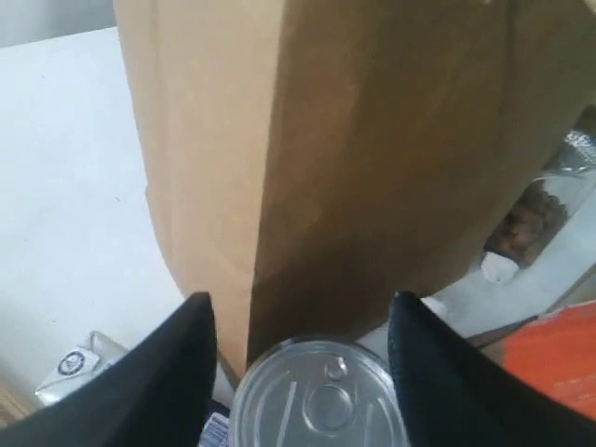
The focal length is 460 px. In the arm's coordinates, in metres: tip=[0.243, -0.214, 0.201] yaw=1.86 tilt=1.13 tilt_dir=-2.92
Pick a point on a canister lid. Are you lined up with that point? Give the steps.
Canister lid: pixel (321, 396)
Where the gripper would land if lowered vertically: (271, 425)
Gap right in the image ≈ 0.020 m
Gap up in the image ≈ 0.013 m
Image right, in the arm's axes = (cos(yaw), sin(yaw)) = (cos(1.86), sin(1.86)) = (-0.285, 0.958)
Image up, in the arm's axes = (-sin(yaw), cos(yaw)) = (-0.958, -0.285)
Move = gap right * image right + gap up * image up = 0.020 * (-0.285, 0.958) + 0.013 * (-0.958, -0.285) = (-0.018, 0.015) m
Goal = tip + move = (0.243, -0.214) + (-0.018, 0.015) = (0.225, -0.199) m
Distance to move = sqrt((-0.018)^2 + 0.015^2) = 0.023 m
Lined up (within 0.02 m)? 0.023 >= 0.02, so no
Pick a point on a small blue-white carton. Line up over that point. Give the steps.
Small blue-white carton: pixel (79, 358)
Where the gripper would land if lowered vertically: (271, 425)
Gap right in the image ≈ -0.100 m
Gap up in the image ≈ 0.055 m
Image right, in the arm's axes = (cos(yaw), sin(yaw)) = (cos(1.86), sin(1.86)) = (-0.285, 0.958)
Image up, in the arm's axes = (-sin(yaw), cos(yaw)) = (-0.958, -0.285)
Move = gap right * image right + gap up * image up = -0.100 * (-0.285, 0.958) + 0.055 * (-0.958, -0.285) = (-0.024, -0.111) m
Goal = tip + move = (0.243, -0.214) + (-0.024, -0.111) = (0.219, -0.325) m
Distance to move = sqrt((-0.024)^2 + (-0.111)^2) = 0.114 m
Already lined up (within 0.02 m)? 0.114 >= 0.02, so no
